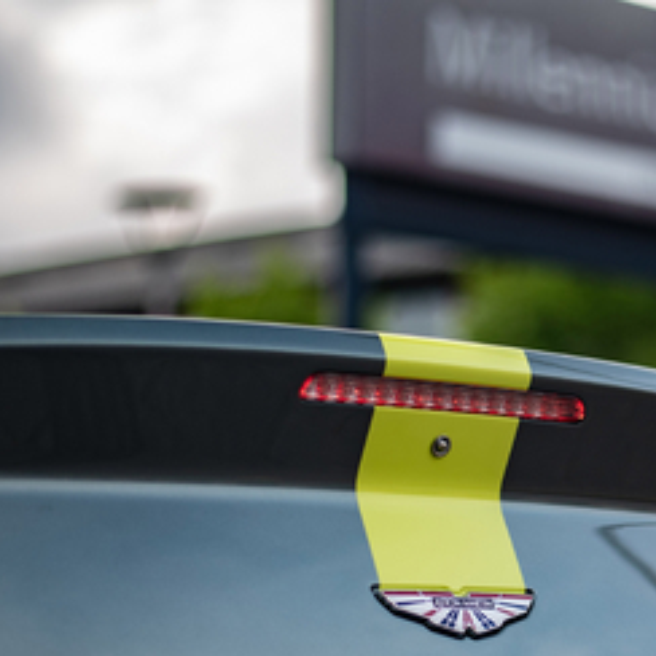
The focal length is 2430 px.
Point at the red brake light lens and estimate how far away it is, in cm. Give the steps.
Pixel: (442, 396)
Opposite edges: (302, 385), (584, 410)
Apparent size = sqrt((584 - 302)^2 + (410 - 385)^2) = 283 px
Actual size: about 21.0 cm
Distance = focal length * actual size / apparent size = 2430 * 21.0 / 283 = 180.3 cm
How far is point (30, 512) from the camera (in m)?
1.65
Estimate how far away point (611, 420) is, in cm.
188.4
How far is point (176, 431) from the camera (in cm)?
170.7
